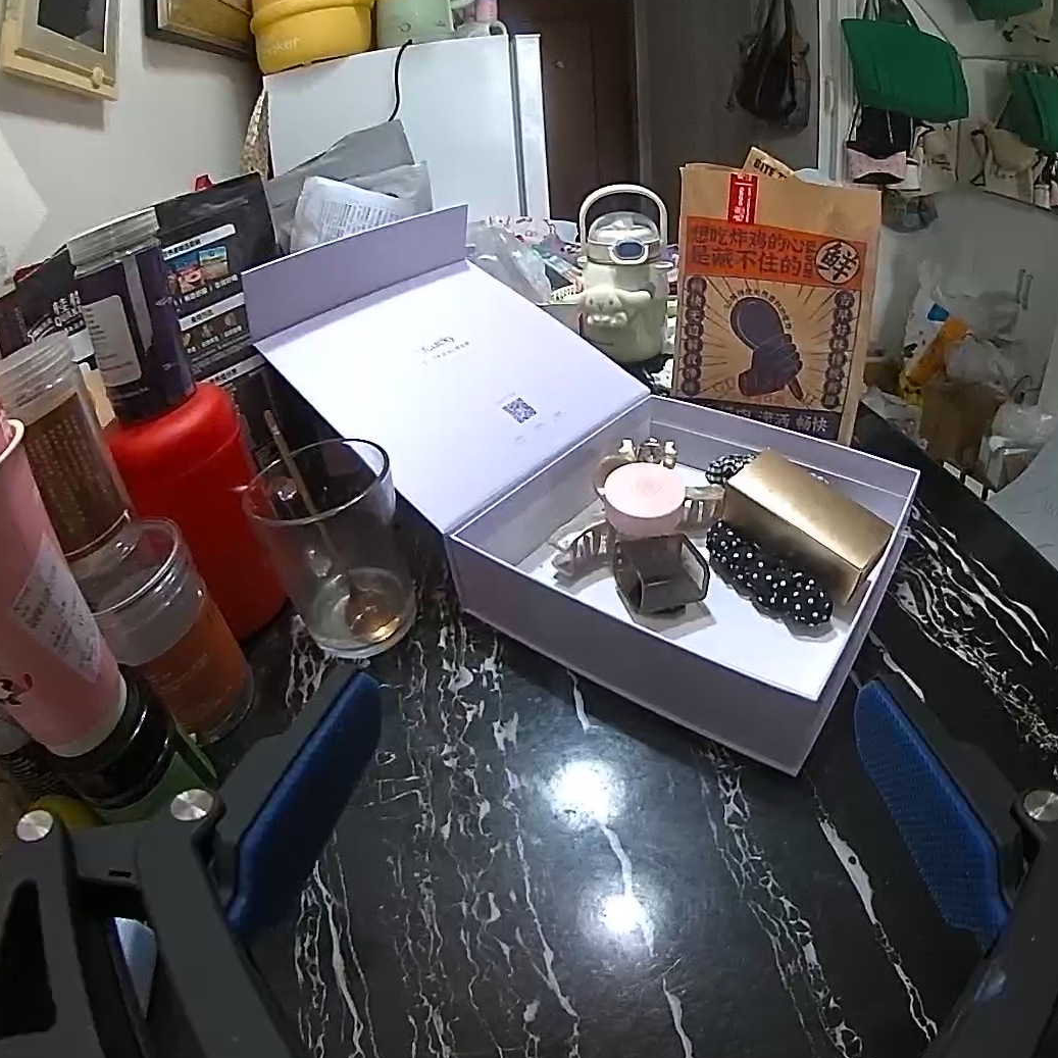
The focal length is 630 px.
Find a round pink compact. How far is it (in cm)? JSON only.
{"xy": [644, 497], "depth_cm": 37.9}
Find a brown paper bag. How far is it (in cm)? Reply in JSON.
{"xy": [769, 308], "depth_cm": 45.6}
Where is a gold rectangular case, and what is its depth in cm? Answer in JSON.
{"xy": [805, 522], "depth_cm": 35.6}
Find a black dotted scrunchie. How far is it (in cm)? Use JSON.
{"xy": [769, 589], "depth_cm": 36.2}
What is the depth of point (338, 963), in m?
0.197
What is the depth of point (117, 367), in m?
0.266
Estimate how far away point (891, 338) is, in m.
2.202
